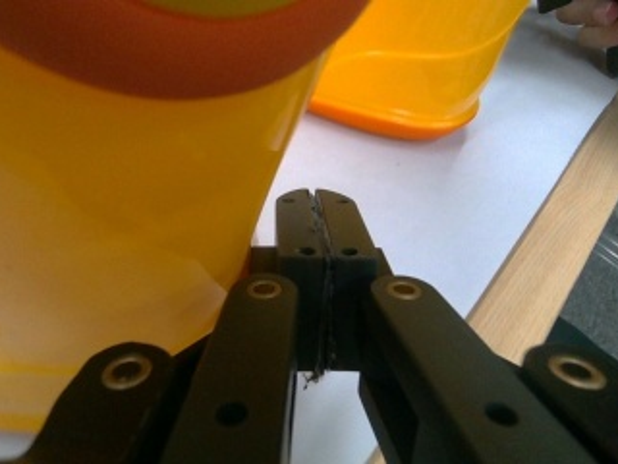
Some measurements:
Question: Could you check if pixel column 582, row 227 is closer to the camera than 10 cm? Format: JSON
Answer: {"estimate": false}

Question: Report the depth value at pixel column 337, row 360. I need it in cm. Round it. Format: JSON
Answer: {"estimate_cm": 9}

Question: Between pixel column 431, row 49 and pixel column 609, row 194, which is nearer the lens? Format: JSON
Answer: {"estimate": "pixel column 431, row 49"}

Question: How far from the camera would you say pixel column 176, row 399 is? I need it in cm. Round it. Format: JSON
Answer: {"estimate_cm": 6}

Question: which is deeper pixel column 313, row 134 or pixel column 410, row 304
Format: JSON
Answer: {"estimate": "pixel column 313, row 134"}

